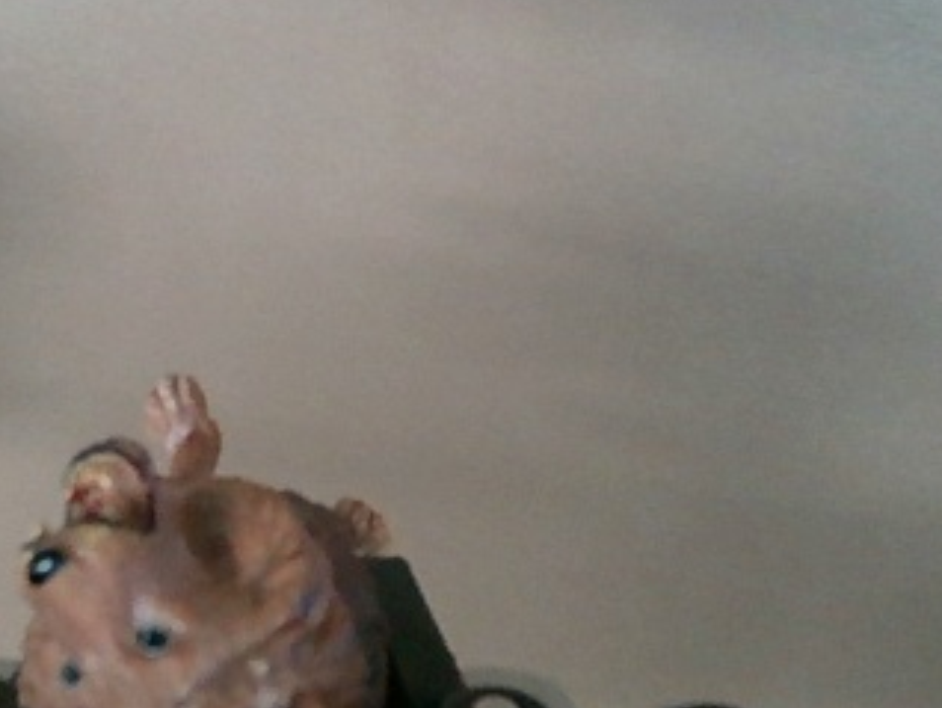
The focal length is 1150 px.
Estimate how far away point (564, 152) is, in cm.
31.5
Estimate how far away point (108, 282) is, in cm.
33.0
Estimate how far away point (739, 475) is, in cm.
34.6
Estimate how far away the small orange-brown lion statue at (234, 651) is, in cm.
11.1
